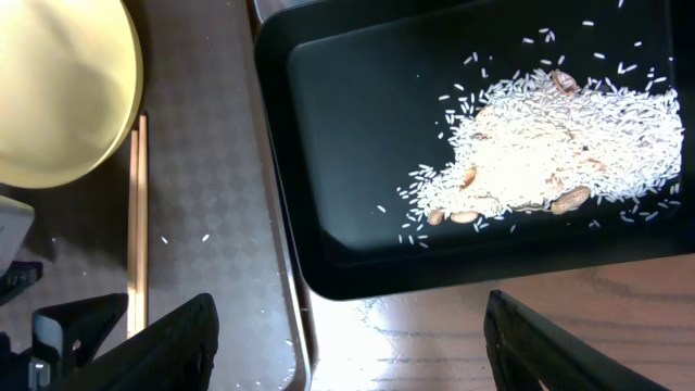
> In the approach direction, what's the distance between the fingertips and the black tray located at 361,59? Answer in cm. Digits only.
19.0
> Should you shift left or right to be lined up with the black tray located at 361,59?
right
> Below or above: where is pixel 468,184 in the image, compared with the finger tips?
above
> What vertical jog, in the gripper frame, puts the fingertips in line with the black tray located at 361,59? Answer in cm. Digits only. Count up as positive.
5.5
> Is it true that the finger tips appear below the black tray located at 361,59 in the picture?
yes
